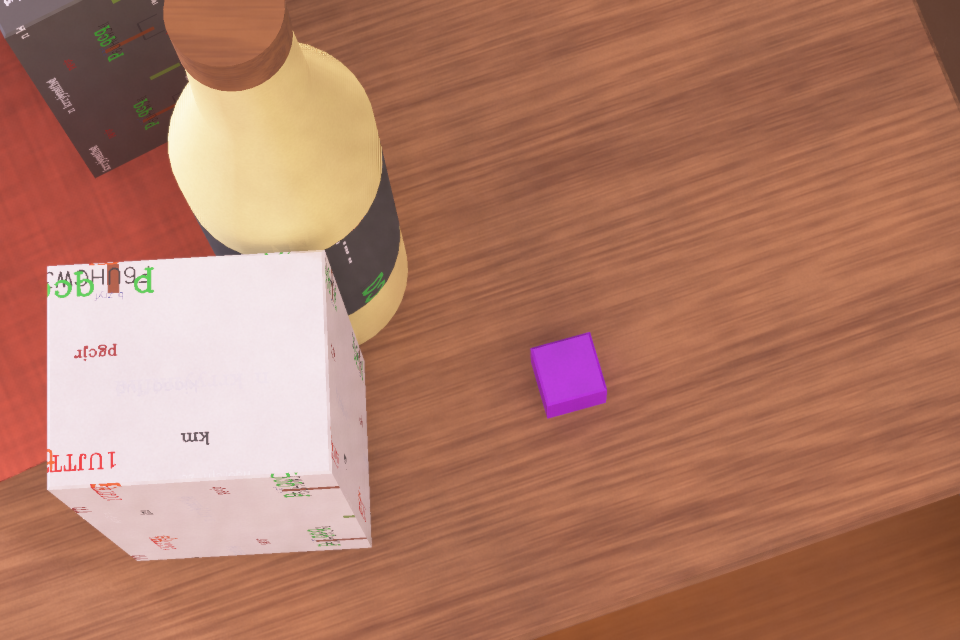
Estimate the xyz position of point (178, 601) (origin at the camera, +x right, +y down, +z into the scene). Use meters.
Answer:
(-0.101, 0.095, 0.726)

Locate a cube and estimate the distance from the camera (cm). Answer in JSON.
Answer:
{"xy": [568, 375], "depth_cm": 72.0}

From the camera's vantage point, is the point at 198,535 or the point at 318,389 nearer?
the point at 318,389

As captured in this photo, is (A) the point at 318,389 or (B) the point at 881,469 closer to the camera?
(A) the point at 318,389

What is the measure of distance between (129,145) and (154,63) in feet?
0.185

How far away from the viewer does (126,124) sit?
28.96 inches

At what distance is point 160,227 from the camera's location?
2.490 feet

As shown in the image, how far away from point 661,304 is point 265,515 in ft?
0.557

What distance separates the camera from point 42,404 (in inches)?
29.29

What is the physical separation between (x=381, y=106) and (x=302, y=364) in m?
0.187

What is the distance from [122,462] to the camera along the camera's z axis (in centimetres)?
60.0

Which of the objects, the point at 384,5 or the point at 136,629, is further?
the point at 384,5

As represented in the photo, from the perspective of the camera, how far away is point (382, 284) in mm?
707

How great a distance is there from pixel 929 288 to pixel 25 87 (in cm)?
32.8

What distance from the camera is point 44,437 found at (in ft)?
2.431

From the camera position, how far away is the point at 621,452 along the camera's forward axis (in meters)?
0.734

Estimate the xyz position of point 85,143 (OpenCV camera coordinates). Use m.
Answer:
(-0.134, -0.060, 0.733)

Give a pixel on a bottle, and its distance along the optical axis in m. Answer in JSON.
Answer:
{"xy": [283, 151], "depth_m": 0.583}

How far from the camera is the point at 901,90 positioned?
764 mm
